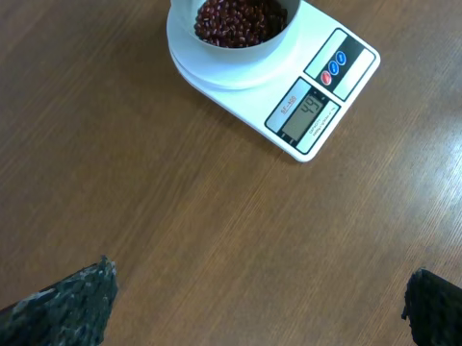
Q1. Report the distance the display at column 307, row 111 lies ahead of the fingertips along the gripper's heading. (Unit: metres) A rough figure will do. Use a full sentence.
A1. Along the gripper's pointing direction, the display at column 307, row 111 lies ahead of the fingertips by 0.25 metres.

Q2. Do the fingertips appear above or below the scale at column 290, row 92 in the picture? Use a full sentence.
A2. In the picture, the fingertips are below the scale at column 290, row 92.

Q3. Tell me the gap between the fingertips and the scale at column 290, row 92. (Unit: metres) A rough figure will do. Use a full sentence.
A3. Distance from the claw tips to the scale is estimated at 0.26 metres.

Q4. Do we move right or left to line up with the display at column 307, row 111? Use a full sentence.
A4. The display at column 307, row 111 lies to the gripper's right.

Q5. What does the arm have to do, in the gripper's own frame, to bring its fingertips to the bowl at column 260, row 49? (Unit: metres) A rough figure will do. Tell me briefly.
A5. It's 0.01 metres left, 0.05 metres up and 0.24 metres forward.

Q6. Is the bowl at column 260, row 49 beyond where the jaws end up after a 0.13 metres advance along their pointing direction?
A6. yes

